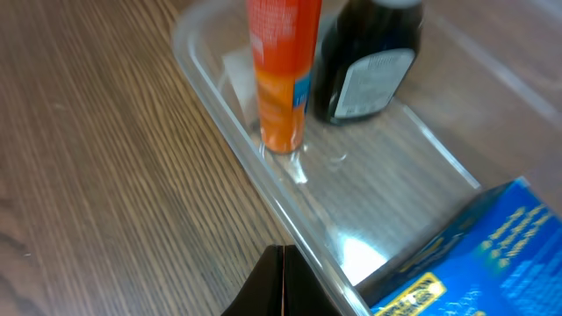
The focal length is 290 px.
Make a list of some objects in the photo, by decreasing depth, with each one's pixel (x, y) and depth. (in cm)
clear plastic bin: [357, 200]; 18.1 cm
dark bottle: [369, 50]; 13.7 cm
blue box: [502, 254]; 13.2 cm

